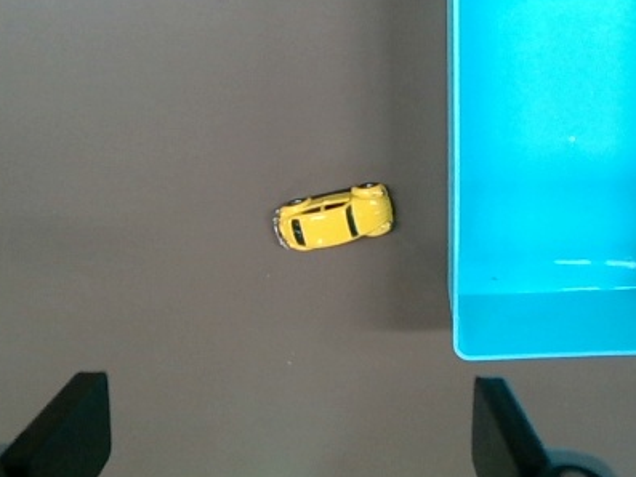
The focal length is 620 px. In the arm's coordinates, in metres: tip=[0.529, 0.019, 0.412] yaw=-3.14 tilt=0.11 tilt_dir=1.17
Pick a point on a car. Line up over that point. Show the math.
Car: pixel (343, 216)
Going straight down, the gripper lands at: (341, 130)
Offset right in the image ~ 0.002 m
Offset up in the image ~ -0.073 m
Image right, in the arm's axes = (cos(yaw), sin(yaw)) = (cos(-3.14), sin(-3.14)) = (-1.000, -0.002)
Image up, in the arm's axes = (-sin(yaw), cos(yaw)) = (0.002, -1.000)
Move = offset right * image right + offset up * image up = 0.002 * (-1.000, -0.002) + (-0.073) * (0.002, -1.000) = (-0.002, 0.073) m
Goal = tip + move = (0.529, 0.019) + (-0.002, 0.073) = (0.527, 0.092) m
Length of the move = sqrt((-0.002)**2 + 0.073**2) = 0.073 m
Already lined up (within 0.02 m)? 0.073 >= 0.02, so no
